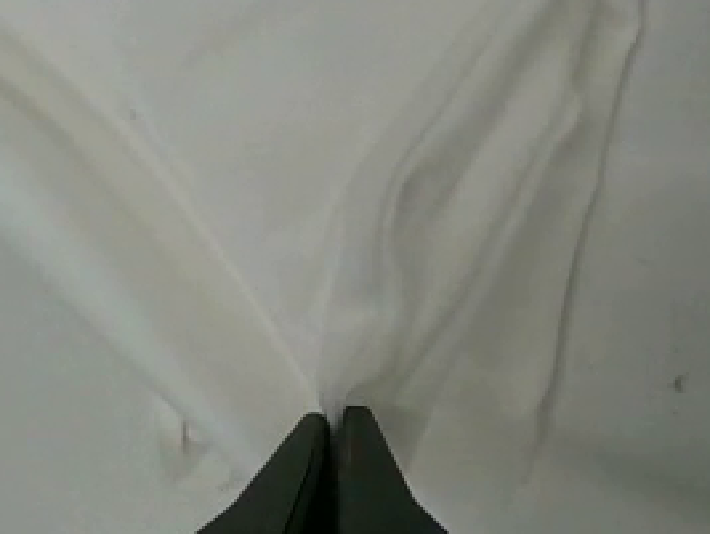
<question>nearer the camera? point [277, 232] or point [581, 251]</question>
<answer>point [581, 251]</answer>
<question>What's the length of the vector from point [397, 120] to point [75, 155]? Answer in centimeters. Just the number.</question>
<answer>9.2</answer>
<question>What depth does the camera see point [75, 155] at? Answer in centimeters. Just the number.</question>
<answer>24.9</answer>
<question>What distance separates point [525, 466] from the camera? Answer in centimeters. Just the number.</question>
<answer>18.9</answer>
